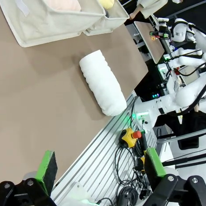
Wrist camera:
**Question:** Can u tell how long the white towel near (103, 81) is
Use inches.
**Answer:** roughly 8.2 in

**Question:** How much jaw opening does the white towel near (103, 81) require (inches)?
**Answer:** roughly 3.4 in

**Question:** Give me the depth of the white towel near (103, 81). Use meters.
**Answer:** roughly 0.483 m

